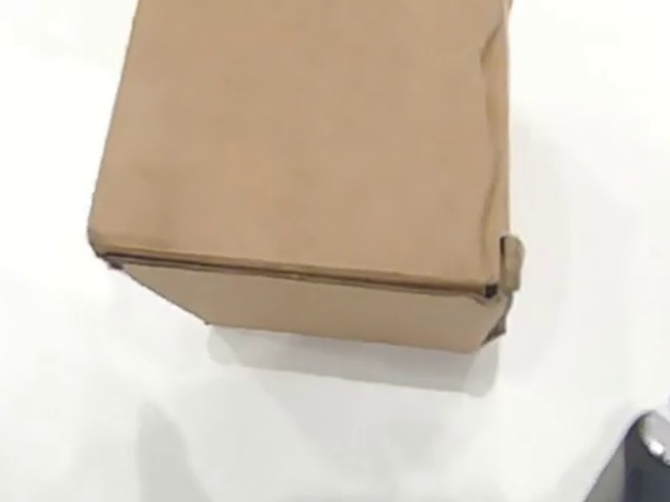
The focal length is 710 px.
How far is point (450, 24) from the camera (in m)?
0.147
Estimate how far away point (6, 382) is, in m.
0.227
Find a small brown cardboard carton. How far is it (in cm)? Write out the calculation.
Location: (316, 129)
Edge pixels: (107, 142), (509, 132)
Apparent size = sqrt((509 - 107)^2 + (142 - 132)^2) = 402 px
Actual size: about 8.4 cm
Depth = focal length * actual size / apparent size = 710 * 8.4 / 402 = 14.8 cm
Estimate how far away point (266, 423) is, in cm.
20.8
